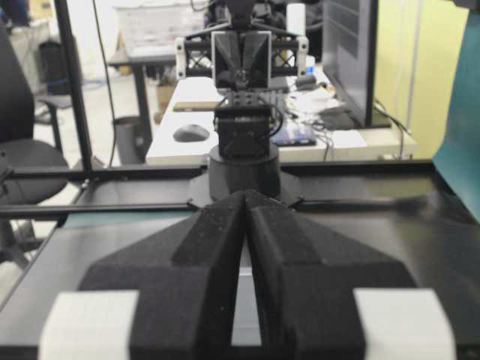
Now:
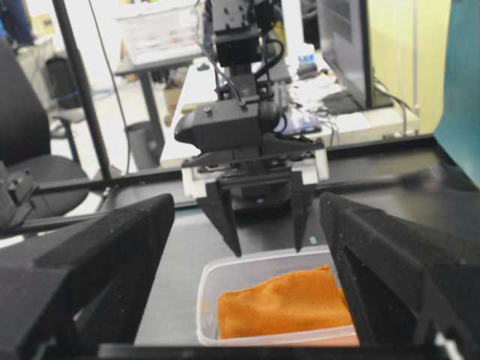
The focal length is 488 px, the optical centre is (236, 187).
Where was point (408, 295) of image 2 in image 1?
on the gripper
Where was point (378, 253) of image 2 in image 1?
on the gripper
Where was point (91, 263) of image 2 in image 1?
on the gripper
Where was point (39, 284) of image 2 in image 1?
on the gripper
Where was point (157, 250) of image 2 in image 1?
on the gripper
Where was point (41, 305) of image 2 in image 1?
on the gripper
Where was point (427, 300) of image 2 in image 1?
on the gripper
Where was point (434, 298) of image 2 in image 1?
on the gripper
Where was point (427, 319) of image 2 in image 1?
on the gripper
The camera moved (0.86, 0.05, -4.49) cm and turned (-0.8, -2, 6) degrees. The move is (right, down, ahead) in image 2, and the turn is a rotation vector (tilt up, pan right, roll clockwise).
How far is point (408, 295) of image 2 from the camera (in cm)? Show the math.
Match in image 1: it moves with the camera, so can't triangulate
Depth by eye ≈ 8.9 cm
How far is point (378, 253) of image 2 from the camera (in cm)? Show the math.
Match in image 1: it moves with the camera, so can't triangulate
Depth by eye ≈ 10.4 cm
